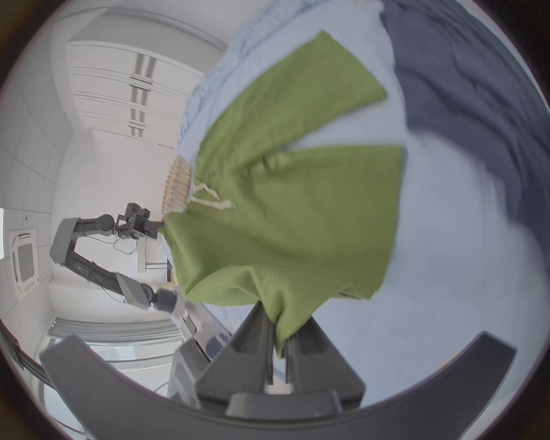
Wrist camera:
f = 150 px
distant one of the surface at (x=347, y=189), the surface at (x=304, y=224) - The surface at (x=304, y=224).
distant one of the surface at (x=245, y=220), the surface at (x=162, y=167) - The surface at (x=162, y=167).
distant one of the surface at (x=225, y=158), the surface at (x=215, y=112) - The surface at (x=215, y=112).
